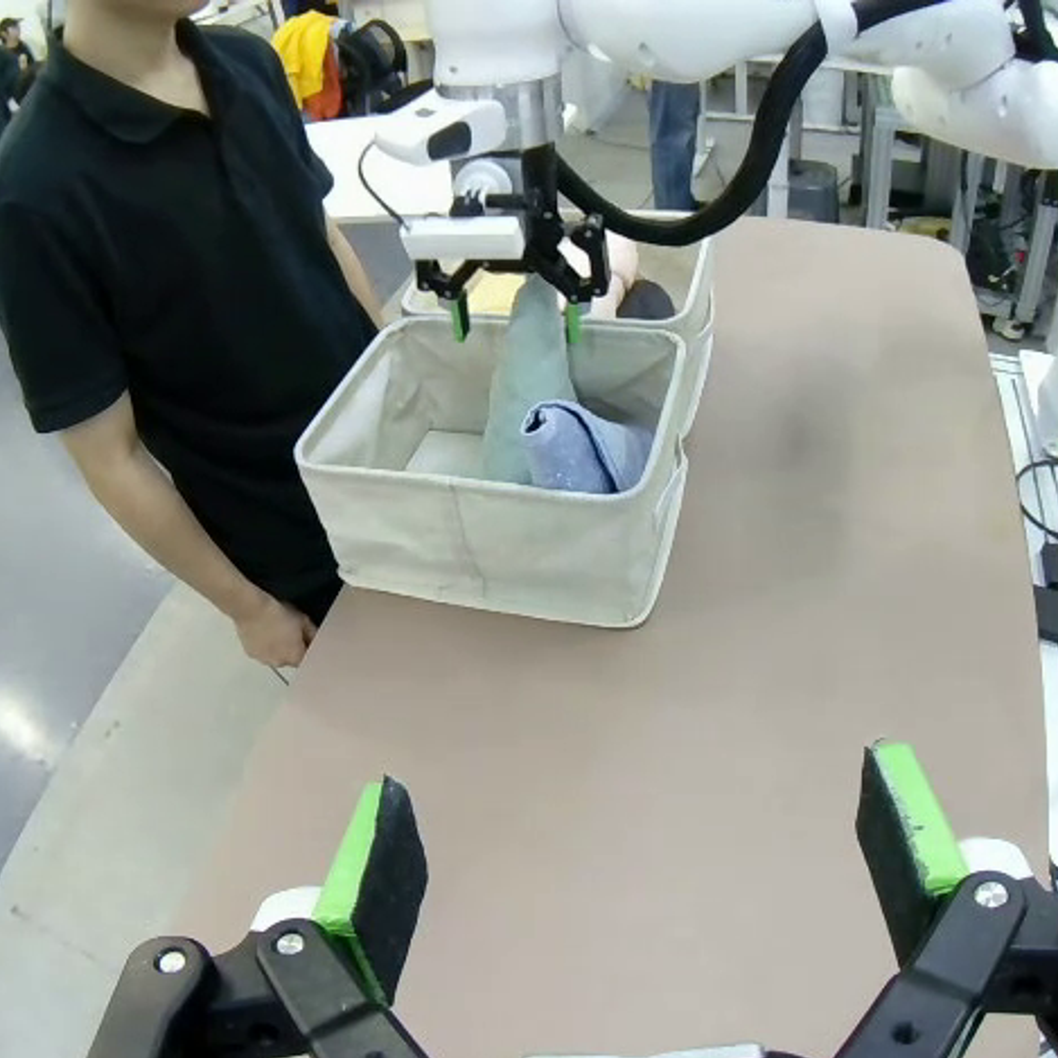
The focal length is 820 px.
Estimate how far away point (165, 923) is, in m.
1.35
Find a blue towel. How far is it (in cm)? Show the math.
Pixel: (583, 452)
Edges: (581, 490), (589, 411)
Size in pixels = sqrt((589 - 581)**2 + (490 - 411)**2) = 79 px
True size ~ 5.6 cm
Distance from the camera = focal length * true size / size in pixels = 820 * 5.6 / 79 = 58.1 cm
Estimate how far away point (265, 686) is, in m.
1.72
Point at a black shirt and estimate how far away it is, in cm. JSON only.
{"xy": [161, 269], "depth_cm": 63.2}
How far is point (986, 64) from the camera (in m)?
0.47
